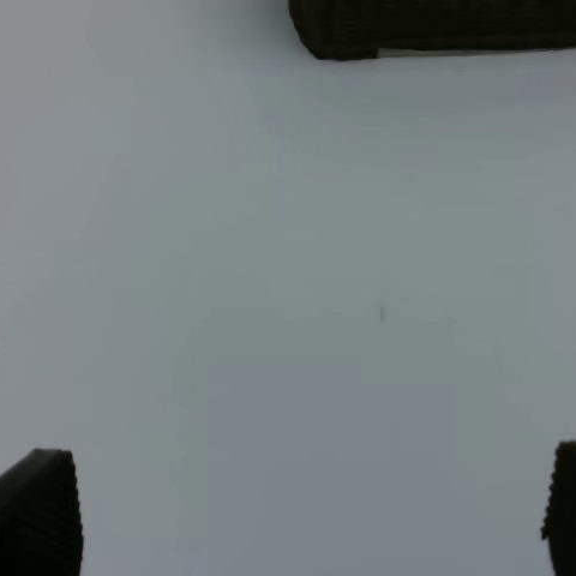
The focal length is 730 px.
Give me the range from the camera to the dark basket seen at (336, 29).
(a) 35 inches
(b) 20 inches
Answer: b
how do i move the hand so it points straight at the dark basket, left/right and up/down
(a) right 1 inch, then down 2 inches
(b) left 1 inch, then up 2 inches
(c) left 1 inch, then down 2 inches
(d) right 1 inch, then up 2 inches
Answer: d
